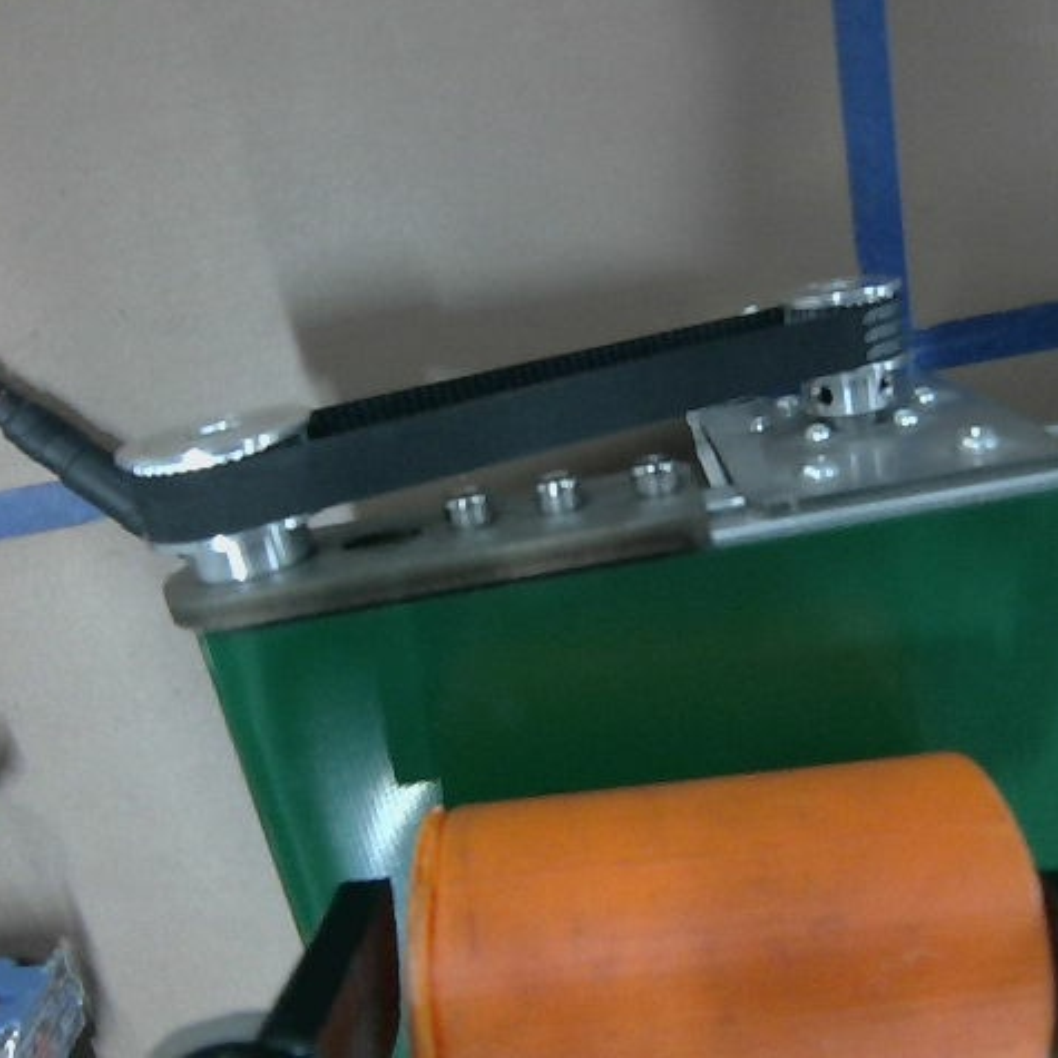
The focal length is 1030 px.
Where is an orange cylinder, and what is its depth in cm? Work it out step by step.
Position in the image: (843, 912)
Opposite edges: (410, 906), (1041, 906)
Size in pixels = 1041 - 410 = 631 px
Actual size ≈ 8.3 cm
Distance from the camera = focal length · actual size / size in pixels = 1030 · 8.3 / 631 = 13.5 cm
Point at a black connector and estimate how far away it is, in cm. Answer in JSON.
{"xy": [34, 428], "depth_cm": 20.4}
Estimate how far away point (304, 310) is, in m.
0.21
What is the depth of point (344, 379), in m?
0.21
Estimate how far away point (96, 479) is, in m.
0.21
